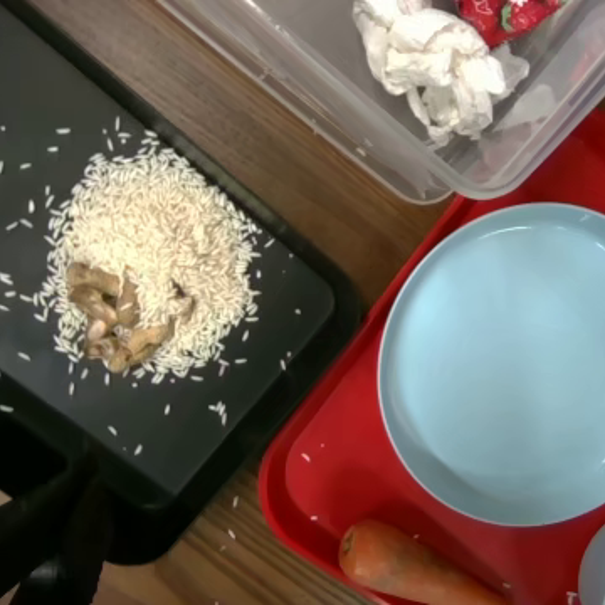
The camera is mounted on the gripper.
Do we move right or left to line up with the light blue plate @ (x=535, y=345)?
right

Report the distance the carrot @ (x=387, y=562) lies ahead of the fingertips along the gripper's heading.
roughly 13.2 centimetres

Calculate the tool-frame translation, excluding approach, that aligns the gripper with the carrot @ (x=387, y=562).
1.0 centimetres to the right, then 18.2 centimetres down

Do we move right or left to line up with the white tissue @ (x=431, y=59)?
right

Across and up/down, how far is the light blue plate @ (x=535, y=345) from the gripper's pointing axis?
9.8 centimetres to the right, then 9.2 centimetres down

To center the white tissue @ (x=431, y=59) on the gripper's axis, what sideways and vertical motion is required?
3.0 centimetres to the right, then 6.3 centimetres up

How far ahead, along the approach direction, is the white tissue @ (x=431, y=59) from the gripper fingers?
roughly 21.7 centimetres

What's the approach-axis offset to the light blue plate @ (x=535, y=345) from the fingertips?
roughly 21.0 centimetres

